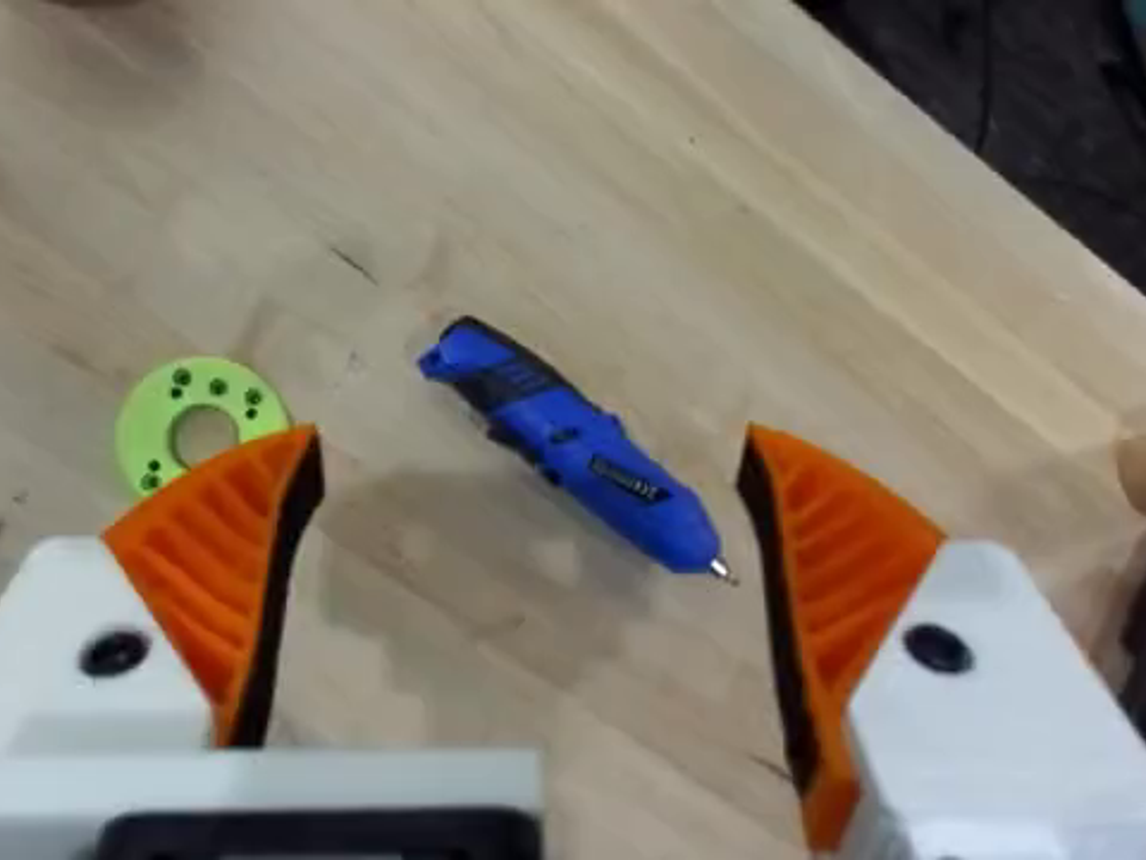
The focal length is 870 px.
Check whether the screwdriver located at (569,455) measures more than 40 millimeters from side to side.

Yes

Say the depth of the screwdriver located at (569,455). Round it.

19 inches

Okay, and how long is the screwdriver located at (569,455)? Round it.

8 inches

